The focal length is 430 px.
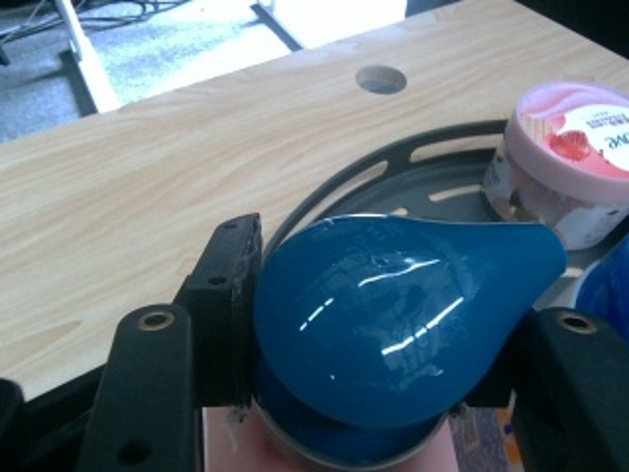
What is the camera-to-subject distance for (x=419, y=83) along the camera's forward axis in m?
0.42

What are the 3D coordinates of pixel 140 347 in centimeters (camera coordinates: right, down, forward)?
(-2.7, 1.7, 6.5)

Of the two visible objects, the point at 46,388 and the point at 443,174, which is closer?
the point at 46,388

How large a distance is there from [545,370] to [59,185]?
0.35 m

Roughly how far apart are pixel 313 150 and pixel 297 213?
0.10 metres

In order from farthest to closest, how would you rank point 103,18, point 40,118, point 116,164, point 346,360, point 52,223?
point 103,18
point 40,118
point 116,164
point 52,223
point 346,360

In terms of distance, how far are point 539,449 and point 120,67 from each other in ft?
5.56

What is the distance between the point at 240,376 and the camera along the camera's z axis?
0.08 meters

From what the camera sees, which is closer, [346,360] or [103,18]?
[346,360]

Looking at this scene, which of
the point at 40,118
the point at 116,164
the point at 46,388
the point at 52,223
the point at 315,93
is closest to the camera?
the point at 46,388

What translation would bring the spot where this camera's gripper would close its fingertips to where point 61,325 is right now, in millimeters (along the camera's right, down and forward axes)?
(-157, 46, 136)

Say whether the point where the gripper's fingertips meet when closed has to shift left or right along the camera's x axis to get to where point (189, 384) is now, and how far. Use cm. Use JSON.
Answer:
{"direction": "left", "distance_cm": 2.3}

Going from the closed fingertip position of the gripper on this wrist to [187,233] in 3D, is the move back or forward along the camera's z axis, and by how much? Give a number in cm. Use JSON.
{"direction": "forward", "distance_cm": 18.2}

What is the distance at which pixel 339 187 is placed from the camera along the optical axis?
31.4cm

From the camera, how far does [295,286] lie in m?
0.08

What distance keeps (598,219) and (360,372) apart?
262mm

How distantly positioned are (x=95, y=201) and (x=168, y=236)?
68 millimetres

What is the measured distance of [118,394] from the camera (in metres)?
0.06

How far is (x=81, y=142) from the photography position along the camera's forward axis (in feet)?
1.14

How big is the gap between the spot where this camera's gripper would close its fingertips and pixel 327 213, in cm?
18.9

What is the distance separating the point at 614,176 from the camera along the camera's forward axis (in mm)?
243

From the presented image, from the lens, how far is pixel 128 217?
30.1 centimetres

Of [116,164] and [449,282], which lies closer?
[449,282]

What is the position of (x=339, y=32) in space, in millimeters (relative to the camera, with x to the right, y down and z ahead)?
(95, -788, 1653)

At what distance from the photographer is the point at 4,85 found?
1.39 meters

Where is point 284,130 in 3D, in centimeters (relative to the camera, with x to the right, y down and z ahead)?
(-2.6, -9.0, 36.6)

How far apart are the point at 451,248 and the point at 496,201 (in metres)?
0.24
